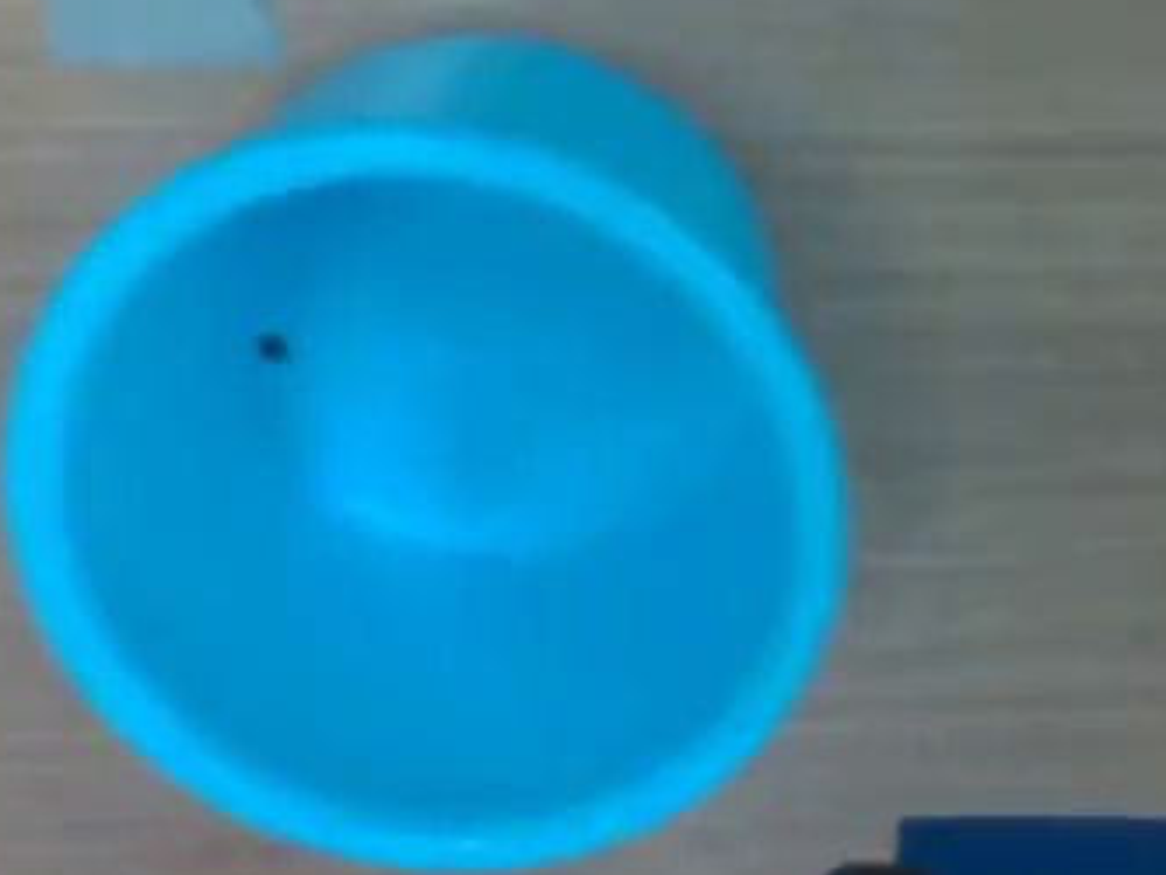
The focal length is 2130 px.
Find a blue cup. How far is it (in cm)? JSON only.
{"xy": [425, 460], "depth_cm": 32.6}
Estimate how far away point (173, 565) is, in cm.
28.4
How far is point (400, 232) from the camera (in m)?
0.313
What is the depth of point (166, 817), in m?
0.360
